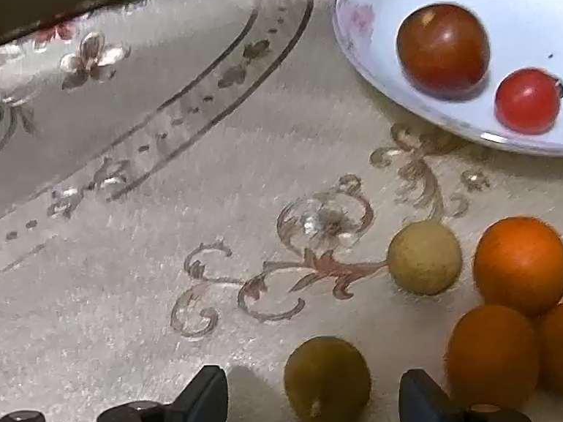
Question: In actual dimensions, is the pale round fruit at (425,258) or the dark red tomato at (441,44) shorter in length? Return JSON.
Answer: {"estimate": "pale round fruit"}

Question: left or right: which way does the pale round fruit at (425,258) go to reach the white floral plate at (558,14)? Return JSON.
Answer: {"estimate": "right"}

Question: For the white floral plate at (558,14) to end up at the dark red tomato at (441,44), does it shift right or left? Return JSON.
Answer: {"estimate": "left"}

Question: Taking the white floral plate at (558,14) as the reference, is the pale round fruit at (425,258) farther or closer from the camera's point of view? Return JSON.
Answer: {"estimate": "closer"}

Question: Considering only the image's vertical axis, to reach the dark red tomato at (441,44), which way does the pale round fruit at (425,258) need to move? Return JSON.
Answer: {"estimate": "up"}

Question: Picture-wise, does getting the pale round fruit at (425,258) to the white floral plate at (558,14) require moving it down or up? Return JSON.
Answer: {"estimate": "up"}

